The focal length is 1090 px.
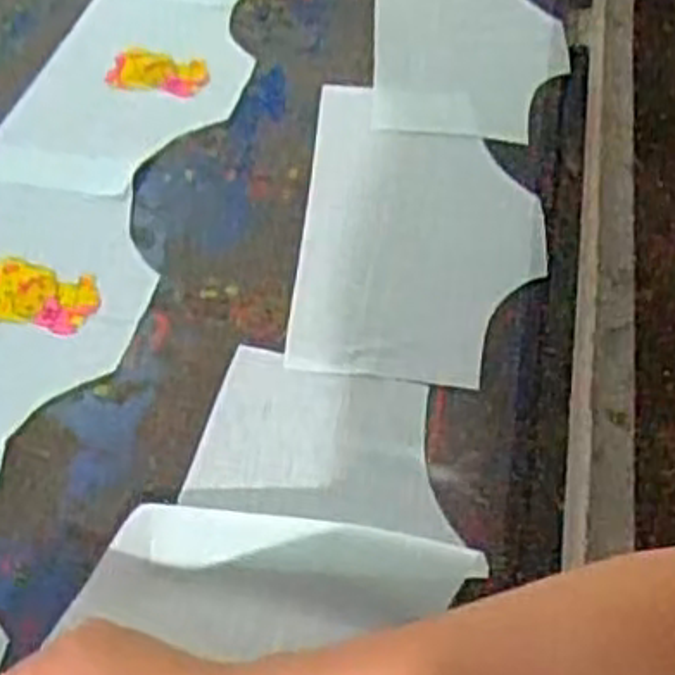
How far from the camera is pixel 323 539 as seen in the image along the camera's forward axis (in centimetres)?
58.6

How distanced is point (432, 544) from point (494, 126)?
445mm

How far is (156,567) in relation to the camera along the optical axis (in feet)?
1.917

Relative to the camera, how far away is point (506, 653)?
45.2 centimetres

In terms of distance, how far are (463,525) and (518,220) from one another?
0.965ft

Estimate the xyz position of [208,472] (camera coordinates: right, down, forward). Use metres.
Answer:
(-0.075, 0.079, 0.629)

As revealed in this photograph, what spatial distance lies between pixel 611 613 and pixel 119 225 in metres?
0.488

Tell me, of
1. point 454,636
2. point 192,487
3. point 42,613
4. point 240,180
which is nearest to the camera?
point 454,636

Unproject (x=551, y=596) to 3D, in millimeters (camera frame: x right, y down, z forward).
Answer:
(90, 110, 462)

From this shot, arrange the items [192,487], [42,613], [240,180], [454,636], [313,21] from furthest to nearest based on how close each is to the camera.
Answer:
1. [313,21]
2. [240,180]
3. [192,487]
4. [42,613]
5. [454,636]

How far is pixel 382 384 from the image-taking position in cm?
70.6

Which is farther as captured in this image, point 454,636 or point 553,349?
point 553,349

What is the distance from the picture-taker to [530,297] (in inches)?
30.56

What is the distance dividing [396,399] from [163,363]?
0.152m

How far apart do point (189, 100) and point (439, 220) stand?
0.248 m

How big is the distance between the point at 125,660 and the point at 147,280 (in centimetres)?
33.5

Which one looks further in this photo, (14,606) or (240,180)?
(240,180)

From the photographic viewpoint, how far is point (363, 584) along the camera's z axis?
0.583 m

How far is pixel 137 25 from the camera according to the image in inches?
38.14

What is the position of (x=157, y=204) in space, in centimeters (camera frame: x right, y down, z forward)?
(-13.2, -9.8, 80.2)

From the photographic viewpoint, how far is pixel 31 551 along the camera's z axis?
0.595 m

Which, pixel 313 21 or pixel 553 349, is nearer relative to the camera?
pixel 553 349

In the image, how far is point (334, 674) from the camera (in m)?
0.466
